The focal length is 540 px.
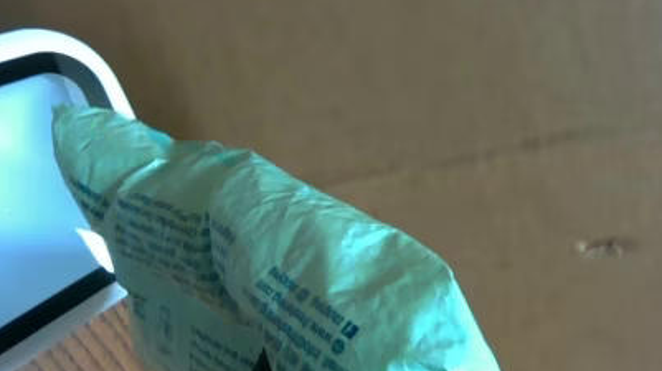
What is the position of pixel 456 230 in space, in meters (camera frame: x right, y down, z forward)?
(0.050, 0.018, 0.212)

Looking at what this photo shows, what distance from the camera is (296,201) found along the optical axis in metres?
0.087

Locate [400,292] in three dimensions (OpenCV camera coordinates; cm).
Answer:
(1.0, 1.5, 7.4)

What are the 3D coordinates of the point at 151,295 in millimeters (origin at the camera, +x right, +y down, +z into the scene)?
(-35, 22, 107)

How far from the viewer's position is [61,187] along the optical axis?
0.163 metres

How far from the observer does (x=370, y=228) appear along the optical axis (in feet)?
0.270

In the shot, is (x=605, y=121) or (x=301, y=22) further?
(x=301, y=22)

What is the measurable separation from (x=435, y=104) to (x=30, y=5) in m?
0.187

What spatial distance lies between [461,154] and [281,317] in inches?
5.42

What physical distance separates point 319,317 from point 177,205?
0.038 meters

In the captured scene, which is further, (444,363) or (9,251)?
(9,251)

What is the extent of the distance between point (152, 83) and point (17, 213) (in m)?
0.098

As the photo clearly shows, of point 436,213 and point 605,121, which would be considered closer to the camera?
point 605,121

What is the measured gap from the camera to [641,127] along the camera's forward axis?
0.171m

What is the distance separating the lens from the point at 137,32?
229mm

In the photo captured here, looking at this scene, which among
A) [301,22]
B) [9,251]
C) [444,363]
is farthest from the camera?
[301,22]

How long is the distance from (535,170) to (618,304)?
63 millimetres

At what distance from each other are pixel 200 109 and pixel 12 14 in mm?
99

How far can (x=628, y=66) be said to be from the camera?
16.6 centimetres

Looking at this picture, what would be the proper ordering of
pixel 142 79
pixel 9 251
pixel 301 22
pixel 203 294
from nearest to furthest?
pixel 203 294 → pixel 9 251 → pixel 301 22 → pixel 142 79

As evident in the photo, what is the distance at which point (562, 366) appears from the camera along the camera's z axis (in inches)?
8.68

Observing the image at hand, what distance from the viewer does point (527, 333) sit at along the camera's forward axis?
220 millimetres

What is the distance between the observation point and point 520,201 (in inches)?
7.76
